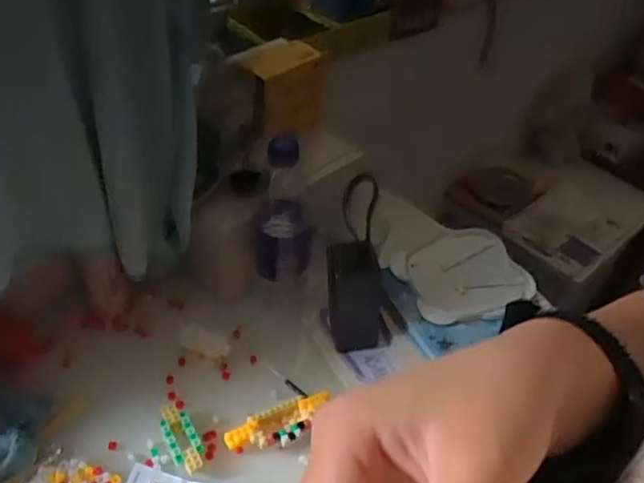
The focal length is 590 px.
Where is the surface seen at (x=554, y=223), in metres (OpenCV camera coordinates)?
(0.525, -0.039, 1.361)

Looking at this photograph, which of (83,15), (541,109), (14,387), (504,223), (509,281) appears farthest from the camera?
(541,109)

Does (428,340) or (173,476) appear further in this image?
(428,340)

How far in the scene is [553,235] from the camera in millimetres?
1327

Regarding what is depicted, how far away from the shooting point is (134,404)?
594 millimetres

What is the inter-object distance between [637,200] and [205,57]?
1.303 metres

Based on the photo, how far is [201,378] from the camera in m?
0.627

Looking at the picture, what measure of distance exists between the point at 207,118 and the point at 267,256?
164 mm

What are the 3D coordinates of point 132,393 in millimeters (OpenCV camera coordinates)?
(-200, 161, 601)

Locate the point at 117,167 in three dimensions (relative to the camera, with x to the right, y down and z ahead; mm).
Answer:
(-214, -77, 609)

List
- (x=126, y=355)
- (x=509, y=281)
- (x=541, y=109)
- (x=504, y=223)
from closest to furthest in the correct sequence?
(x=126, y=355) → (x=509, y=281) → (x=504, y=223) → (x=541, y=109)

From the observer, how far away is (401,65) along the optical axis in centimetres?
108.2

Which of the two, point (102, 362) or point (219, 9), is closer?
point (102, 362)

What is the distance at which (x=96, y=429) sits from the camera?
56.8cm

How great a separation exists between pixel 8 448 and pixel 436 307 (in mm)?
465

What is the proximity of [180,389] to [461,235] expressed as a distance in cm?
40.6

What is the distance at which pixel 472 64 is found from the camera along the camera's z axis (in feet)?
4.062

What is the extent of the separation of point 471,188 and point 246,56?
0.855m

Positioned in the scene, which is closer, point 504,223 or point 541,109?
point 504,223

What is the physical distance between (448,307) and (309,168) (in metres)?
0.235

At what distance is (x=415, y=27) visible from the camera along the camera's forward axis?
979mm

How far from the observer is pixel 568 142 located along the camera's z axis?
1649mm

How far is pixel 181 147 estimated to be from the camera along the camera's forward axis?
61.6 cm
